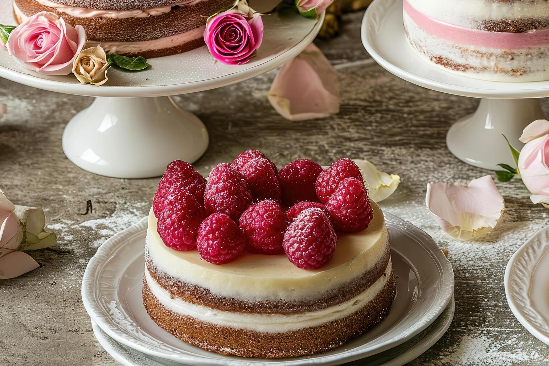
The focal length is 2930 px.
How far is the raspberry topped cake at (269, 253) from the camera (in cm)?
155.8
